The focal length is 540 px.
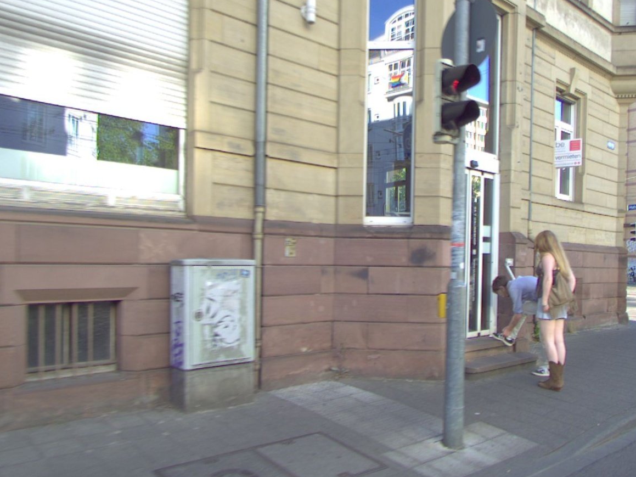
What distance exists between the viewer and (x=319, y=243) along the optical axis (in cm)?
630

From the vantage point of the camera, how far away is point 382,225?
661 centimetres

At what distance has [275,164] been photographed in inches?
237

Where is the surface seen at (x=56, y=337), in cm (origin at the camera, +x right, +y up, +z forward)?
(-228, -83, 469)

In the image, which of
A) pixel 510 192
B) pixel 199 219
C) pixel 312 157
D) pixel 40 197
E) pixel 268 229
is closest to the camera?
pixel 40 197

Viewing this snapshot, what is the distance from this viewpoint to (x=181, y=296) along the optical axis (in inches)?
193

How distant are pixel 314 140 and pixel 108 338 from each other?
308cm

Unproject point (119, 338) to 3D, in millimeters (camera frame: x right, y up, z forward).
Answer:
(-1832, -892, 4982)

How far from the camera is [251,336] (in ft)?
18.8

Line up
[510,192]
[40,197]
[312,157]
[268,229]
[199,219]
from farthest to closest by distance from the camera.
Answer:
[510,192]
[312,157]
[268,229]
[199,219]
[40,197]

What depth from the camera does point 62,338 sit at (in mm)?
4797

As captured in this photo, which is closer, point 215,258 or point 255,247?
point 215,258

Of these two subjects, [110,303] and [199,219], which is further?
[199,219]

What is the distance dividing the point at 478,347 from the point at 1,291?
17.2ft

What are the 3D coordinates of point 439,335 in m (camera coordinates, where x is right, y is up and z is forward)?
(1.41, -1.07, 6.26)

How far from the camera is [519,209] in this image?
7.68m

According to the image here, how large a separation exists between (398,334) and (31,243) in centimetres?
396

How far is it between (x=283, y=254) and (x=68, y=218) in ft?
7.35

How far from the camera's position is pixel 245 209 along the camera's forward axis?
5870 mm

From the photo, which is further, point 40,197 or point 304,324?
point 304,324

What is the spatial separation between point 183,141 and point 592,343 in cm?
740

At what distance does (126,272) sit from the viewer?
492 centimetres

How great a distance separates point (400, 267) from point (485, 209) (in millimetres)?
2181
